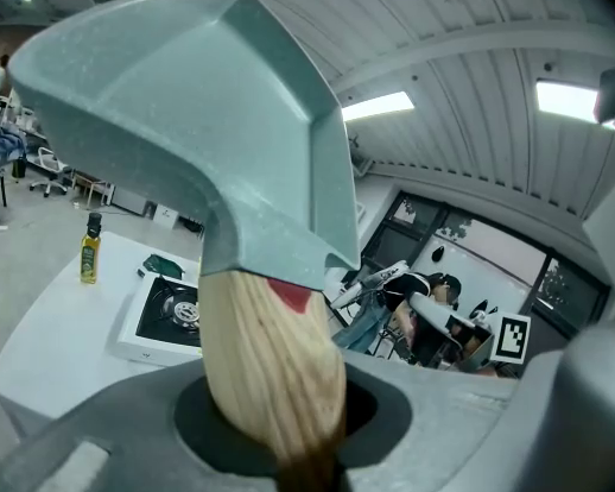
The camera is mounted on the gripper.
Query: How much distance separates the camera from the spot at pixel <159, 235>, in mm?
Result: The spot at pixel <159, 235> sits about 2047 mm away.
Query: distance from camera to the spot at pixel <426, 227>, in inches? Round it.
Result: That's 110 in.
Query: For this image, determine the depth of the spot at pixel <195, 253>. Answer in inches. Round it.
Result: It's roughly 90 in from the lens.
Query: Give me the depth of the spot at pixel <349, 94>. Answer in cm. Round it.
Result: It's roughly 204 cm from the lens.
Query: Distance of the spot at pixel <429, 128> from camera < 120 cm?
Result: No
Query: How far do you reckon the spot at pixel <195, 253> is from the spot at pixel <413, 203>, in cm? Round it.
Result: Around 380 cm.
